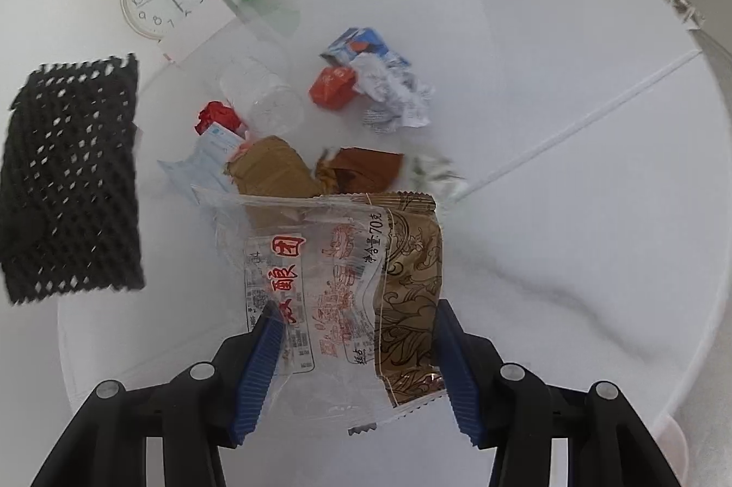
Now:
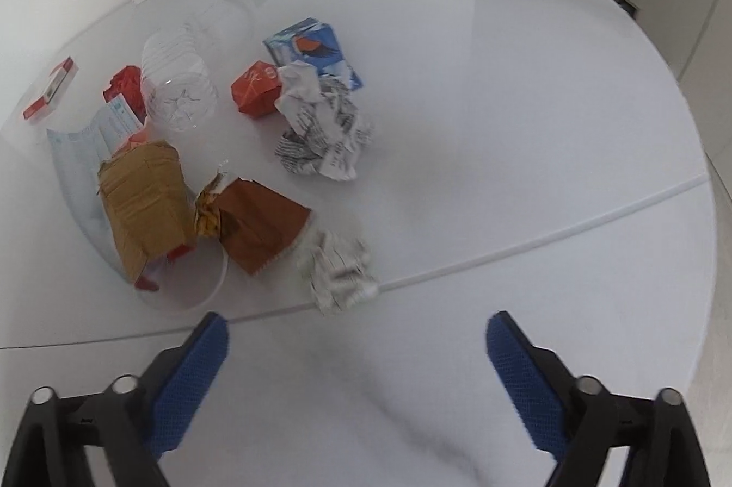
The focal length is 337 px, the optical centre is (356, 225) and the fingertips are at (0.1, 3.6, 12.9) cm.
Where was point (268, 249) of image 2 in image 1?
[378, 188]
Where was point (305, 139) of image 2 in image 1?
[385, 104]
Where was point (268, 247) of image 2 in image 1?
[378, 186]
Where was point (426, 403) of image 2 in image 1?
[528, 260]
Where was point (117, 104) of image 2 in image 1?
[214, 130]
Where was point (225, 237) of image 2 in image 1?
[345, 186]
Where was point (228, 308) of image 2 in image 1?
[359, 237]
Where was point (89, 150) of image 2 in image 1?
[199, 171]
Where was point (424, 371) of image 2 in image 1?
[519, 237]
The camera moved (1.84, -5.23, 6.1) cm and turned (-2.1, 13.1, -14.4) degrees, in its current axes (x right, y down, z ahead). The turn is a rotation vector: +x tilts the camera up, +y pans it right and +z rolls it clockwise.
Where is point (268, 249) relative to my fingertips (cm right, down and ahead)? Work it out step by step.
Match in image 1: (378, 188)
Lens distortion: small
Without the rotation = (378, 188) rotated by (2.1, -13.1, 14.4) degrees = (311, 172)
Disparity in y = 172 − 249 = -77 px
Pixels from centre = 172 − 225 = -53 px
Depth = (focal length × move down − pixels from centre × move ahead) ÷ disparity = (337 × (-5.23) − (-53) × 6.1) ÷ (-77) = (-1762.51 − (-323.3)) ÷ (-77) = -1439.21 ÷ (-77) = 18.7 cm
Right of the camera = (x − centre x) × depth ÷ focal length = (268 − 356) × 18.7 ÷ 337 = -4.9 cm
Down from the camera = (y − centre y) × depth ÷ focal length = (249 − 225) × 18.7 ÷ 337 = 1.3 cm
From the fingertips = (right, down, depth) − fingertips = (-4.9, 1.3, 18.7) − (0.1, 3.6, 12.9) = (-5.0, -2.3, 5.8) cm
Would the fingertips close on that exact spot? no
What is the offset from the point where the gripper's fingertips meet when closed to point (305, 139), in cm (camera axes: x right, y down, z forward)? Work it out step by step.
Match in image 1: (385, 104)
Lens distortion: too large to triangulate
Depth by eye ≈ 18.8 cm
Right of the camera = (x − centre x) × depth ÷ focal length = (305 − 356) × 18.8 ÷ 337 = -2.8 cm
Down from the camera = (y − centre y) × depth ÷ focal length = (139 − 225) × 18.8 ÷ 337 = -4.8 cm
From the fingertips = (right, down, depth) − fingertips = (-2.8, -4.8, 18.8) − (0.1, 3.6, 12.9) = (-2.9, -8.4, 5.9) cm
Would the fingertips close on that exact spot? no
